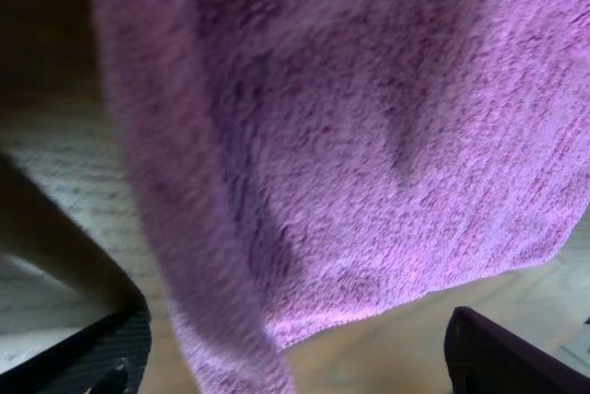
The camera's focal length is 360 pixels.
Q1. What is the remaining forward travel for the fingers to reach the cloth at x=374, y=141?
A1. 2.4 cm

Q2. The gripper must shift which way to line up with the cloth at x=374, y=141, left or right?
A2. right

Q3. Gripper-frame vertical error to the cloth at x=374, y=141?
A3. up 4.3 cm

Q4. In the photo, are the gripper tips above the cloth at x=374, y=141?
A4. no

